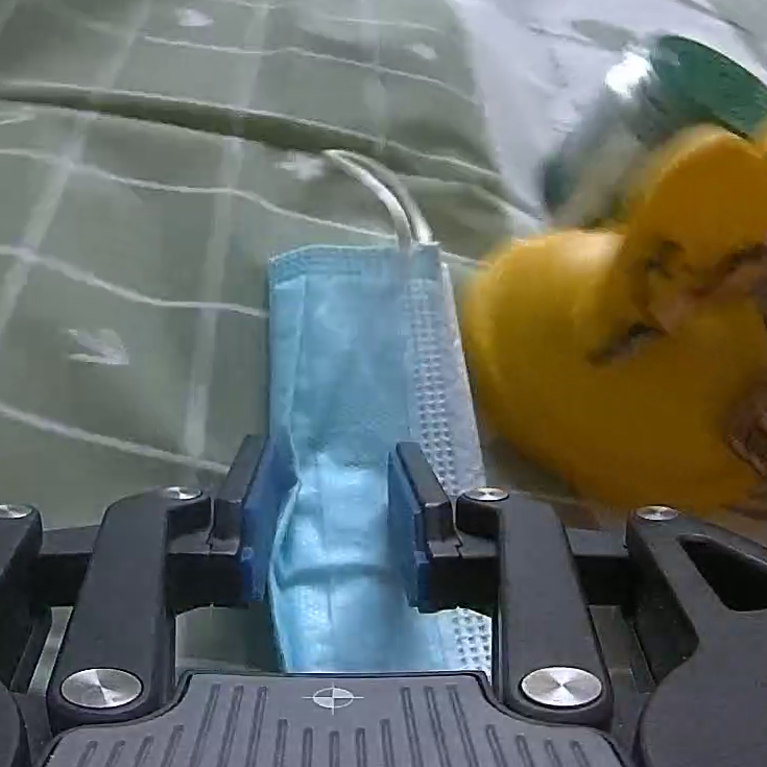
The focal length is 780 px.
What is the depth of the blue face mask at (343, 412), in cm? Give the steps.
Real span ≈ 4.4 cm
Edges: (270, 414), (472, 410)
Span in the image = √((472 - 270)² + (414 - 410)²) = 202 px
Depth = focal length · real span / span in the image = 780 · 4.4 / 202 = 17.0 cm
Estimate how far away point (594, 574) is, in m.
0.089
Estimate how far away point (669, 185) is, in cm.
13.9
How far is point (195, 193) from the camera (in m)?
0.224
